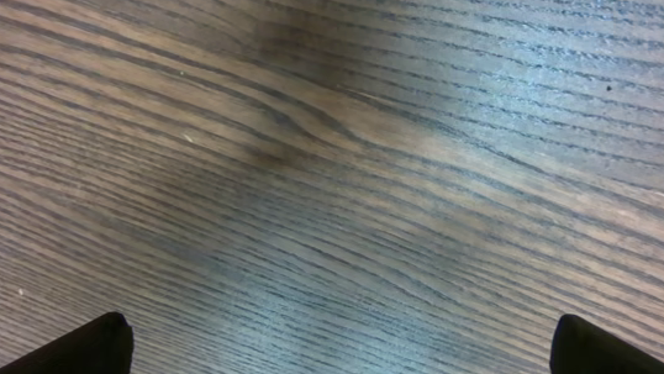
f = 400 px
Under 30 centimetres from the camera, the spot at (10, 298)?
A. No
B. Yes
B.

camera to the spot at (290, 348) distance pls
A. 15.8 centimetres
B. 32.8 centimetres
A.

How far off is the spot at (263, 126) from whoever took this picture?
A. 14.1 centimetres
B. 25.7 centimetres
A.

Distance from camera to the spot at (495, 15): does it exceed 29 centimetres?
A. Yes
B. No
B.

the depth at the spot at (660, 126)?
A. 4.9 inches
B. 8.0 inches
A.

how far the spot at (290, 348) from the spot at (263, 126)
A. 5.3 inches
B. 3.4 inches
B.

